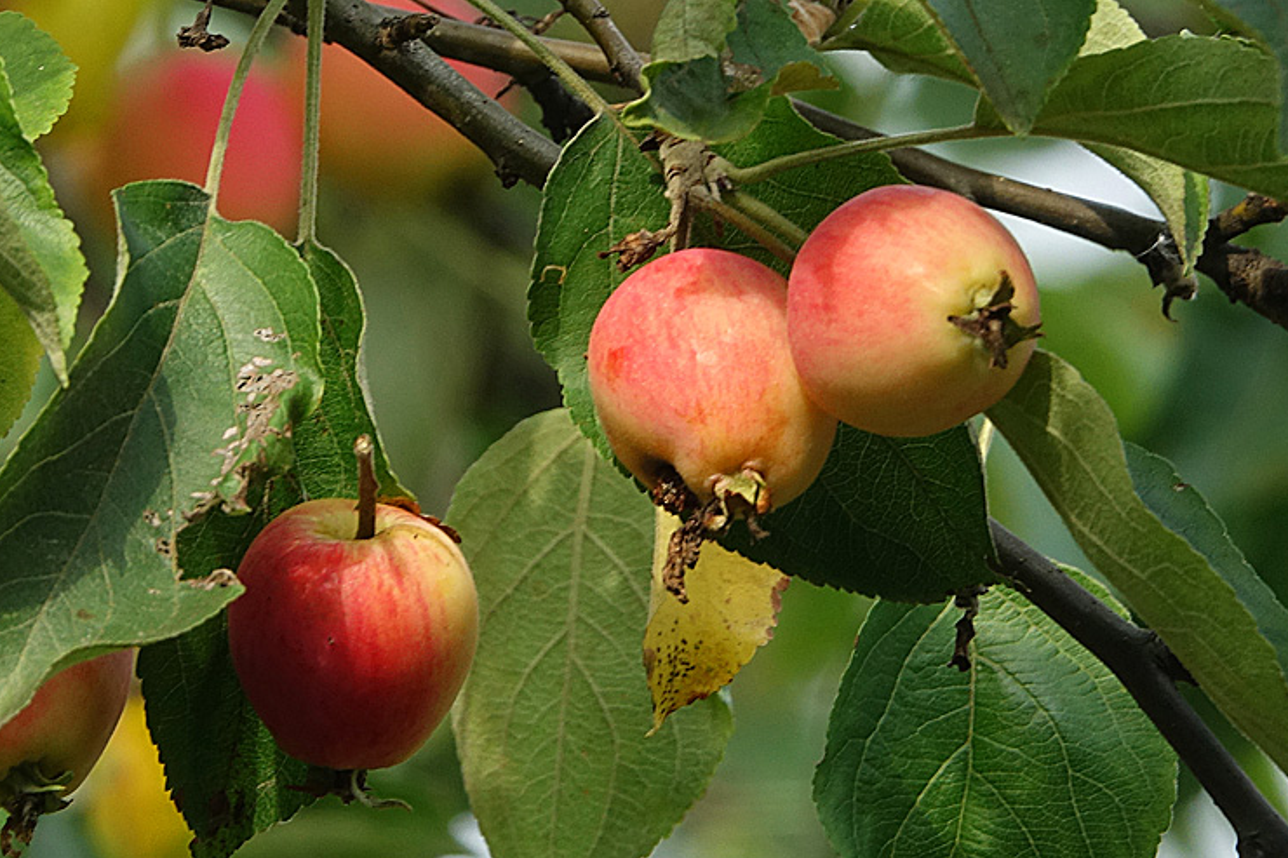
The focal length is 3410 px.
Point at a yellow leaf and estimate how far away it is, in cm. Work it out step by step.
Location: (705, 623)
Edges: (655, 730), (737, 552)
Size in pixels = sqrt((737 - 655)^2 + (730 - 552)^2) = 196 px
Real size ≈ 3.0 cm
Distance from the camera = focal length * real size / size in pixels = 3410 * 3.0 / 196 = 52.2 cm
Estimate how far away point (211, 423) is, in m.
0.47
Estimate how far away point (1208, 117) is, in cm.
46.3
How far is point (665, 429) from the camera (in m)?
0.46
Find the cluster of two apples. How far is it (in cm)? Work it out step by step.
Location: (811, 347)
Edges: (597, 418), (1029, 268)
Size in pixels = sqrt((1029 - 597)^2 + (418 - 268)^2) = 457 px
Real size ≈ 6.2 cm
Distance from the camera = focal length * real size / size in pixels = 3410 * 6.2 / 457 = 46.3 cm
